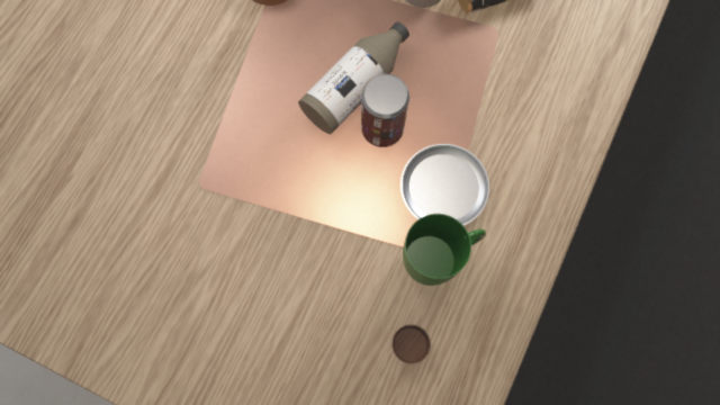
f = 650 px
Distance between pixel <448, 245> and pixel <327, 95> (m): 0.28
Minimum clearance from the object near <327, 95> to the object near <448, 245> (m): 0.19
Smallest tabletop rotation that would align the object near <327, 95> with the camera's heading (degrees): 41
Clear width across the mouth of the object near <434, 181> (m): 0.13
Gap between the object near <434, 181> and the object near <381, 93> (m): 0.03
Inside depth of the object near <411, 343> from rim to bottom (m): 0.02
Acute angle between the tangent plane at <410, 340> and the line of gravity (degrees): 90
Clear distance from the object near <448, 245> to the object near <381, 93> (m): 0.14
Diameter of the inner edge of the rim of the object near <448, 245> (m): 0.08
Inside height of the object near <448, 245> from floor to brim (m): 0.11
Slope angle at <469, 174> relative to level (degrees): 1
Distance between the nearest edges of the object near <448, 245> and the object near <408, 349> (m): 0.06
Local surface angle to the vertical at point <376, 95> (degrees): 90
